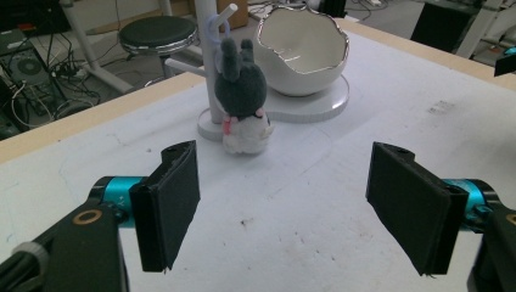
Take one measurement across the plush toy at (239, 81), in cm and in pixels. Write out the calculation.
True span ≈ 12.1 cm
Opposite edges: (233, 41), (250, 152)
Span in pixels = sqrt((250 - 233)^2 + (152 - 41)^2) = 112 px
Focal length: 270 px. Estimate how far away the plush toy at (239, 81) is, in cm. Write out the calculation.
Distance from the camera = focal length * true span / span in pixels = 270 * 12.1 / 112 = 29.2 cm
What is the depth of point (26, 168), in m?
0.30
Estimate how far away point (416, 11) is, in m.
2.56
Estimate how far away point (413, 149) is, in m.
0.33
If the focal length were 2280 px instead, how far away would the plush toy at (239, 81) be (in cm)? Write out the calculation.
Distance from the camera = focal length * true span / span in pixels = 2280 * 12.1 / 112 = 246.3 cm
